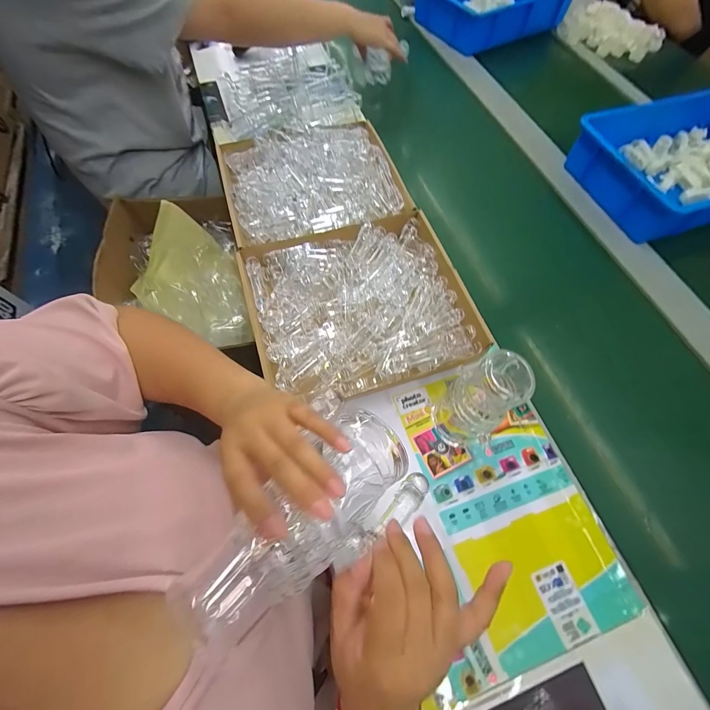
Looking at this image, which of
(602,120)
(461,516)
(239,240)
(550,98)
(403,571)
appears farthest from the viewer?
(550,98)

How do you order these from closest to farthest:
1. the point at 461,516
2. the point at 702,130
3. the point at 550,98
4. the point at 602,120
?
1. the point at 461,516
2. the point at 602,120
3. the point at 702,130
4. the point at 550,98

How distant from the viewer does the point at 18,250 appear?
1.489m

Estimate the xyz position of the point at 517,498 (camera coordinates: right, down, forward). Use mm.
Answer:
(208, 184, 428)

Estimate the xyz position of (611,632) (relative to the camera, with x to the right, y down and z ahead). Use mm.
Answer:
(285, 308, 370)

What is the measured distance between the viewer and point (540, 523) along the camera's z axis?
1.367 feet

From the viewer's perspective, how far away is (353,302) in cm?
50.1

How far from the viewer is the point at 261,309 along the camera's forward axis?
495 mm

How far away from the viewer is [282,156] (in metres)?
0.608

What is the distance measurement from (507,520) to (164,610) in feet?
1.238

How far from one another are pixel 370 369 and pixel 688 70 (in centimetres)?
134.3

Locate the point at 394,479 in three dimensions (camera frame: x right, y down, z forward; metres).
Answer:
(0.034, 0.107, 0.287)

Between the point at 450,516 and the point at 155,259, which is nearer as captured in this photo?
the point at 450,516

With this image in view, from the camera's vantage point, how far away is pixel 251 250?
0.534 metres

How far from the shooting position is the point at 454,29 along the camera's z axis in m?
0.965

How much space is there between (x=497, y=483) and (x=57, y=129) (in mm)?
1074

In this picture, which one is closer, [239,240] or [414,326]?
[414,326]

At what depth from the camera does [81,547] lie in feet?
0.641

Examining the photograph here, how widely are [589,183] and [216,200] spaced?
2.648ft

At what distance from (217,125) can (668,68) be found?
125.0cm

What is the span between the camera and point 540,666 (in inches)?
14.02

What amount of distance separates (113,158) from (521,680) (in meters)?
1.138

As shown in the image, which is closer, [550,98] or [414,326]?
[414,326]
